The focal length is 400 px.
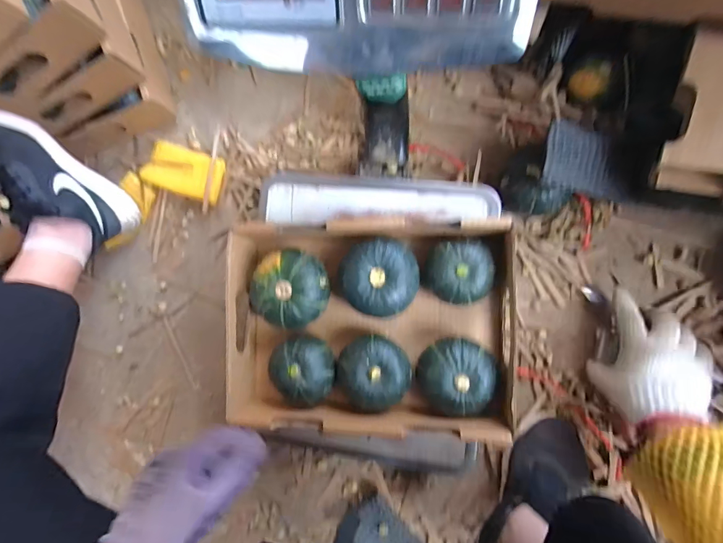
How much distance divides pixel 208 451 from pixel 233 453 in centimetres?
2.1

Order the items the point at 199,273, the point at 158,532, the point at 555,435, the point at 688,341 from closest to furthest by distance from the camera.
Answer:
the point at 158,532
the point at 688,341
the point at 555,435
the point at 199,273

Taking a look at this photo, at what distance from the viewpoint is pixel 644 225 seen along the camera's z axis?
51.2cm

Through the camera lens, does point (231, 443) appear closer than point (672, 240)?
Yes

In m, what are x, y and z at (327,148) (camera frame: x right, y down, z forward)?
(-0.050, -0.179, 0.581)

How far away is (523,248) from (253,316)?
36.5 centimetres

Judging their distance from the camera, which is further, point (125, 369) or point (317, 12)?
point (125, 369)

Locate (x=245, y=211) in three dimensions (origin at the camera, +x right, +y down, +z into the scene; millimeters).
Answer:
(-175, -90, 606)

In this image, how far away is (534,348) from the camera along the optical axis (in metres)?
0.531

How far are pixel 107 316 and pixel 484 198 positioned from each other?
589mm

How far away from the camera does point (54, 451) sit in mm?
637

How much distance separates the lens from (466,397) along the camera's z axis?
1.339 feet

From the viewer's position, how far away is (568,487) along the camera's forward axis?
0.464 m

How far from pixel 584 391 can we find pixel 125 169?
74.3 centimetres

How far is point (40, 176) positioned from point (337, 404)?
47.9 cm

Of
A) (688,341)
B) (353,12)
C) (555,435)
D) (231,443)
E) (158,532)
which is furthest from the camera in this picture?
(555,435)

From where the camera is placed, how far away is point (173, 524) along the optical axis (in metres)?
0.306

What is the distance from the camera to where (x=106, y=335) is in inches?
25.10

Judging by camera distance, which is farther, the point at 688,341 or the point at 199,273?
the point at 199,273

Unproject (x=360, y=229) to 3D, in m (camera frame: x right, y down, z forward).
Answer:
(-0.001, -0.045, 0.428)

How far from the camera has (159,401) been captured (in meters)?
0.617

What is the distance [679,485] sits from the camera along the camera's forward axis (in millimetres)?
356

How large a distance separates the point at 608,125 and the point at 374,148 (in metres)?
0.290
